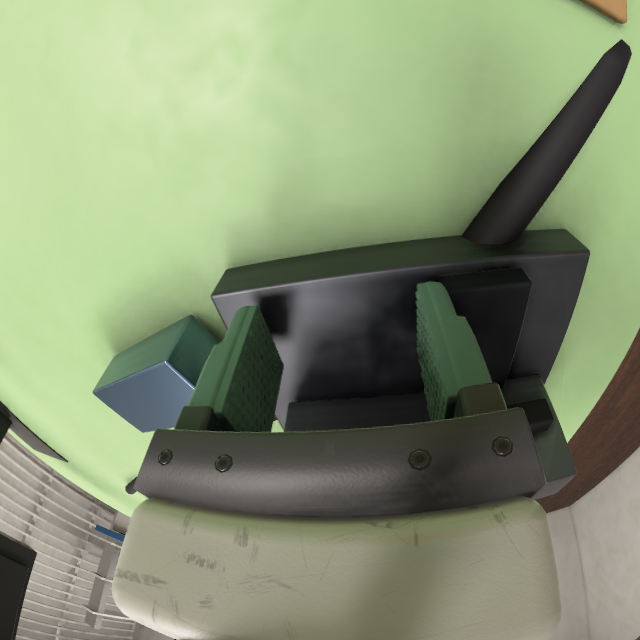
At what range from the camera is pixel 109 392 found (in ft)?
0.587

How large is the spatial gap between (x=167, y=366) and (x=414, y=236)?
0.140 meters

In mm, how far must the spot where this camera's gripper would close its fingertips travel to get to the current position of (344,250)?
37

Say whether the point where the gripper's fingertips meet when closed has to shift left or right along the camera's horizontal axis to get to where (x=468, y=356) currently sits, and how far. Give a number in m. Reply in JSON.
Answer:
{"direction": "right", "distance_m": 0.032}

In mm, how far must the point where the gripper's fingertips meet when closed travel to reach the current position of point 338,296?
14

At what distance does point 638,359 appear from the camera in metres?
1.227

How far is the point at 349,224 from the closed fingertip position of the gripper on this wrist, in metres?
0.047

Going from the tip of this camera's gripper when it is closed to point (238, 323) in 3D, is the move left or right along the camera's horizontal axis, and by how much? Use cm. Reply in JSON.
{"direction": "left", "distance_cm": 4.1}

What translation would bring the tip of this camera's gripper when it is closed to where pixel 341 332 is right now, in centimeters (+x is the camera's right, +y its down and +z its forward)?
(0.0, 0.2, 1.4)

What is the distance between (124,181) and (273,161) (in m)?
0.079

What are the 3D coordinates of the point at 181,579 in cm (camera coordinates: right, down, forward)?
(-2.7, 5.2, 4.3)

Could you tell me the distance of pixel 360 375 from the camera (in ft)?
0.537

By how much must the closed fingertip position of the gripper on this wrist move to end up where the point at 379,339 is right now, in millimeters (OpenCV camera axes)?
(19, 5, 15)

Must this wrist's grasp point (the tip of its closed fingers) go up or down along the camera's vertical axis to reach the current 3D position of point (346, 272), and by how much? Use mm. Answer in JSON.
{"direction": "up", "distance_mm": 23}

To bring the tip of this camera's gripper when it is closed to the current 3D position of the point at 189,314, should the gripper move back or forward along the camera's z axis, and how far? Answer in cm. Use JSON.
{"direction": "forward", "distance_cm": 4.8}

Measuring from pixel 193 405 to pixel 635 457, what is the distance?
4.735 meters

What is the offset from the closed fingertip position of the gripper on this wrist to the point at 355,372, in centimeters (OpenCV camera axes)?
(0.9, 2.4, 3.2)

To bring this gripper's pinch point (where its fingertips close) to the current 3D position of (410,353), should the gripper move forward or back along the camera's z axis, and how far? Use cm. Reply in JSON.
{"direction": "forward", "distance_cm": 2.0}

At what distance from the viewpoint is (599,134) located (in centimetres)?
8.6

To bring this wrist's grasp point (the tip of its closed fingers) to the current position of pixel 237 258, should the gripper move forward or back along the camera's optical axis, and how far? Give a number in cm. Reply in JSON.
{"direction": "forward", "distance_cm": 2.1}
